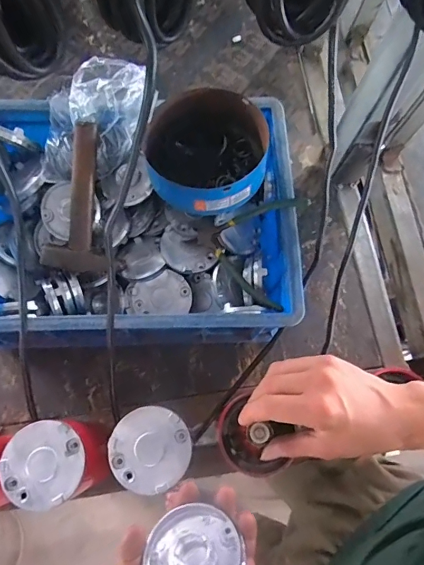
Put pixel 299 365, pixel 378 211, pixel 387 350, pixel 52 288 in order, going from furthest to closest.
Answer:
1. pixel 378 211
2. pixel 387 350
3. pixel 52 288
4. pixel 299 365

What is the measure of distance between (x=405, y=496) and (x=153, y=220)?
0.429 meters

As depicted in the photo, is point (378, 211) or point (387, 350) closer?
point (387, 350)

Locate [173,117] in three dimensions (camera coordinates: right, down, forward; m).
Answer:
(-0.046, -0.199, 0.498)

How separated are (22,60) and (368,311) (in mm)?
522

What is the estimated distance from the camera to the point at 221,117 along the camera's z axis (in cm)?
51.1

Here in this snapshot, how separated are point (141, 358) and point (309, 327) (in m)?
0.245

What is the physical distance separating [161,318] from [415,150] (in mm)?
544

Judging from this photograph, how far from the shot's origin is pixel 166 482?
377mm

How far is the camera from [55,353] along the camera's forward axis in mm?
569

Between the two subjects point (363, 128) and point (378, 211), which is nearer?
point (363, 128)

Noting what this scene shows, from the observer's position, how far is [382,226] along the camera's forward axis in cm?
68.3

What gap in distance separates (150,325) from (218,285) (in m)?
0.113

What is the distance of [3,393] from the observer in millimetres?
555

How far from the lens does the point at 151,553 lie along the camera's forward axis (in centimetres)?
30.9

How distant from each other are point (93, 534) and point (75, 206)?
1.140 m

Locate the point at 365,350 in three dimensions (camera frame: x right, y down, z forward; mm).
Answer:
(219, 97, 591)

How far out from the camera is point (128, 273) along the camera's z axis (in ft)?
1.736

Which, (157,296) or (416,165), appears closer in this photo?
(157,296)

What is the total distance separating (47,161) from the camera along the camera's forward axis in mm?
515

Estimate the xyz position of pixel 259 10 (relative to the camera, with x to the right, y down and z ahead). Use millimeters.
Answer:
(33, -192, 292)

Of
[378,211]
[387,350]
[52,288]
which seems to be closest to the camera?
[52,288]

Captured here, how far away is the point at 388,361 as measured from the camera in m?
0.586
